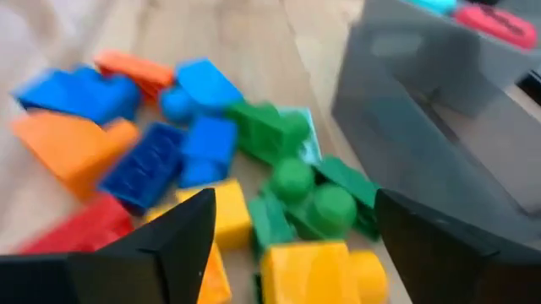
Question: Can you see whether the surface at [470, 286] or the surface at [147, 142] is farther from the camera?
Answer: surface at [147, 142]

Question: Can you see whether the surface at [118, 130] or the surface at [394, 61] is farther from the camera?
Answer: surface at [394, 61]

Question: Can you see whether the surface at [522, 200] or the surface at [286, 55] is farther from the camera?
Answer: surface at [286, 55]

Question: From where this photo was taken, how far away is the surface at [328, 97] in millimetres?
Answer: 301

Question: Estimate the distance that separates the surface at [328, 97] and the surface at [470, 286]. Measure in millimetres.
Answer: 256

